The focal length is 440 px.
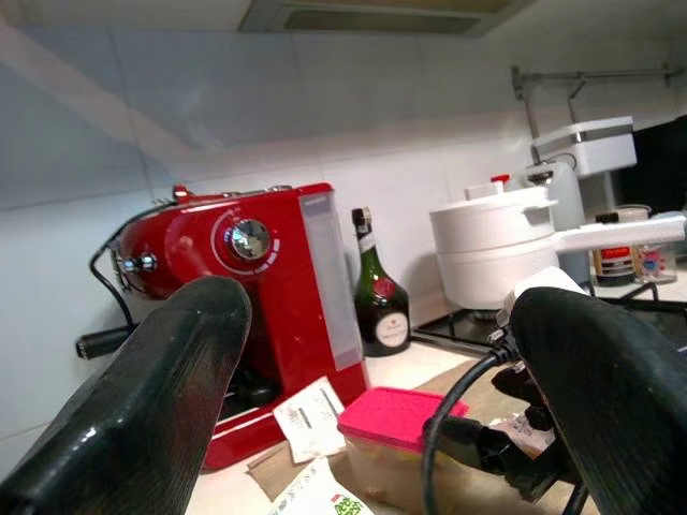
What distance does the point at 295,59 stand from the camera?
29.45 inches

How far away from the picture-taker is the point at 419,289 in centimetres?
84.8

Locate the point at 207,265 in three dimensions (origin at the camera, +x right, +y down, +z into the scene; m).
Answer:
(-0.139, 0.007, 0.445)

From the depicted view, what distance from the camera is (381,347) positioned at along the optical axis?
67.6 cm

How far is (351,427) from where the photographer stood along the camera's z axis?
33.9cm

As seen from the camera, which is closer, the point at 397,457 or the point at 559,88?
the point at 397,457

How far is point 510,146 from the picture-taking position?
3.229 ft

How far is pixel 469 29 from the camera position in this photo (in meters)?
0.901

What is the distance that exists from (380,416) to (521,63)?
0.966 metres

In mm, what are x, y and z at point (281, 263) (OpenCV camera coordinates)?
(-69, 5, 484)

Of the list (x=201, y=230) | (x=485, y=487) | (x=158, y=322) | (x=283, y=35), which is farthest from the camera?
(x=283, y=35)

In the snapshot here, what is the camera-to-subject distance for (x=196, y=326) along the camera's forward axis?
71 mm

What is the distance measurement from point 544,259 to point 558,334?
2.025ft

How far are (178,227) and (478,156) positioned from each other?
70.2 centimetres

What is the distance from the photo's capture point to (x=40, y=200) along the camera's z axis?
554mm

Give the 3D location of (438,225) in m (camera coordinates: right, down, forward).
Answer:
(0.150, -0.052, 0.697)

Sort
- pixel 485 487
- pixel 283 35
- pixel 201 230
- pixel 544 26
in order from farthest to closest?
1. pixel 544 26
2. pixel 283 35
3. pixel 201 230
4. pixel 485 487

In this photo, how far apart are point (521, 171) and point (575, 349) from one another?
100.3 centimetres

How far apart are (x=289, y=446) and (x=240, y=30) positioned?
617mm

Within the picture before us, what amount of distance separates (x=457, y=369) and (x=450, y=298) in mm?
156

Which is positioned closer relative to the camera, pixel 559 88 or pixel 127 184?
pixel 127 184

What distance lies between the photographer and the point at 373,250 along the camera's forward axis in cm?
70.2
